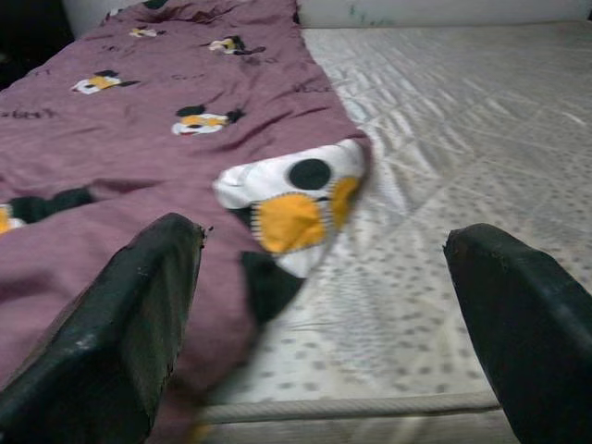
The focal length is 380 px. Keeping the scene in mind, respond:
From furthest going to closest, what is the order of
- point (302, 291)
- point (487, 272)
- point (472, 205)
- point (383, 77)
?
1. point (383, 77)
2. point (472, 205)
3. point (302, 291)
4. point (487, 272)

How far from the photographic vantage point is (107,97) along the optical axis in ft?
2.42

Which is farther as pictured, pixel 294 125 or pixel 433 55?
pixel 433 55

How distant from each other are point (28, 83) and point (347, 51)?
0.79m

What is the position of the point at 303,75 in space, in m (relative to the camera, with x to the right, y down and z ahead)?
(0.016, -0.304, 0.794)

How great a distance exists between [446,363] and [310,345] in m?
0.10

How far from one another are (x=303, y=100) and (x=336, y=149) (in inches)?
12.25

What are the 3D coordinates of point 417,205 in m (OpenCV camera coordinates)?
(0.146, -0.017, 0.453)

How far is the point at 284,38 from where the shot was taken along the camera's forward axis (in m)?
1.10

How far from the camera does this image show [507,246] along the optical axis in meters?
0.08

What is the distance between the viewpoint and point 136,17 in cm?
125.0

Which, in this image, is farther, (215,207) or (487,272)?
(215,207)

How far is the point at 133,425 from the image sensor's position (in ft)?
0.21

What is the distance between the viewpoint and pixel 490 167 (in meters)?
0.53

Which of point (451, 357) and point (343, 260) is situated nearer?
point (451, 357)

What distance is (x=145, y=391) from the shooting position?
6.8 cm

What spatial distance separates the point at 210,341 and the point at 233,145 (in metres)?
0.37

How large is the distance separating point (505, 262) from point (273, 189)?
321 mm

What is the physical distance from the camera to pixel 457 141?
0.60 m

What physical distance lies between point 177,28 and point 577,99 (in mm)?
1116

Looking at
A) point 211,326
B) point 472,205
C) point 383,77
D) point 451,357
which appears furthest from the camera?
point 383,77

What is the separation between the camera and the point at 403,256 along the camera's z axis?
384 mm

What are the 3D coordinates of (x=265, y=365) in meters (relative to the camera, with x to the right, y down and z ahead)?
(-0.023, 0.113, 0.291)
